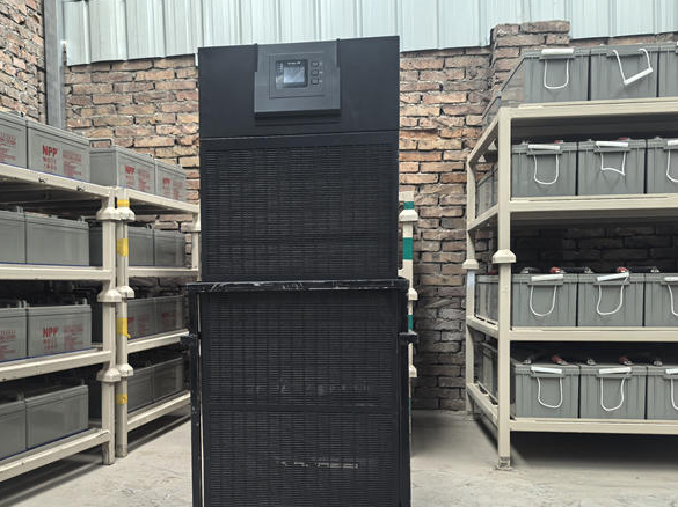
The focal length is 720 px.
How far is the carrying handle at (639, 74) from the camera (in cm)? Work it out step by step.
Endpoints: (613, 49), (626, 87)
Physical size ≈ 15.3 cm
Apparent size = √((626 − 613)² + (87 − 49)²) = 40 px
Depth = focal length × physical size / apparent size = 720 × 15.3 / 40 = 275.4 cm
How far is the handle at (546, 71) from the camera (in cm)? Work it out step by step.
Endpoints: (549, 59), (549, 90)
Physical size ≈ 11.9 cm
Apparent size = 90 − 59 = 31 px
Depth = focal length × physical size / apparent size = 720 × 11.9 / 31 = 276.4 cm
